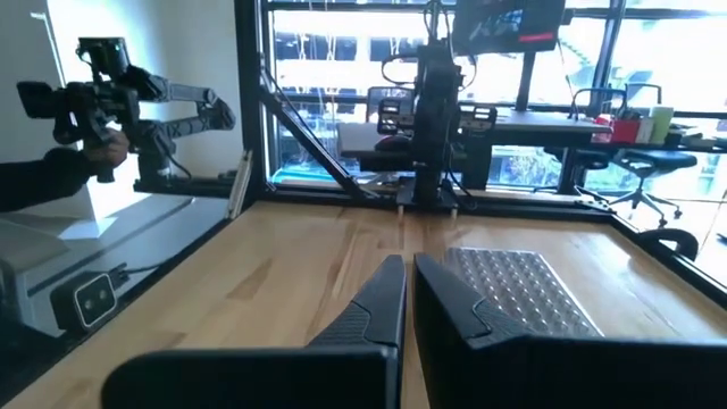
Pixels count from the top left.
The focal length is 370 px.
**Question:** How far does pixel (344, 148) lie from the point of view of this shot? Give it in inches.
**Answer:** 40.3 in, roughly.

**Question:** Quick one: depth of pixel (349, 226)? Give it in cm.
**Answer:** Its depth is about 67.2 cm.

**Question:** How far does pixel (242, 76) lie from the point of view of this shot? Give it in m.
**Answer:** It's roughly 0.710 m from the lens.

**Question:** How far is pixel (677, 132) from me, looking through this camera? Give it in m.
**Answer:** Roughly 2.118 m from the viewpoint.

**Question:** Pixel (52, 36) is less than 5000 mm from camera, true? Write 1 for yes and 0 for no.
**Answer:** 1

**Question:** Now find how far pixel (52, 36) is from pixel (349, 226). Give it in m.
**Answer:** roughly 2.881 m

